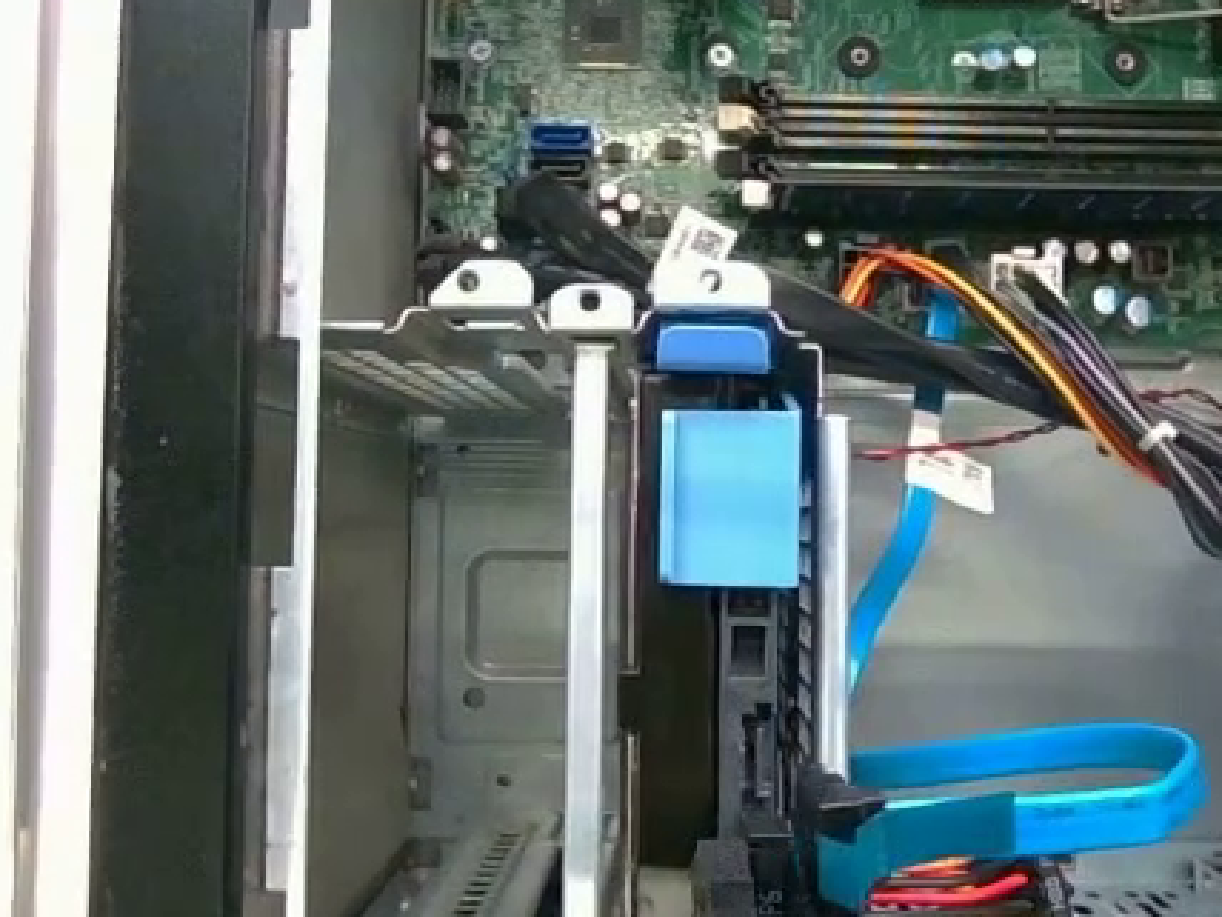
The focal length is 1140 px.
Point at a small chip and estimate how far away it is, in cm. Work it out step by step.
Location: (603, 21)
Edges: (566, 28), (640, 28)
Size in pixels = 640 - 566 = 74 px
Actual size ~ 2.1 cm
Depth = focal length * actual size / size in pixels = 1140 * 2.1 / 74 = 32.4 cm
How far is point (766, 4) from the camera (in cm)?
31.4
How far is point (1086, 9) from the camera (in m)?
0.316
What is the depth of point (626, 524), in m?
0.174
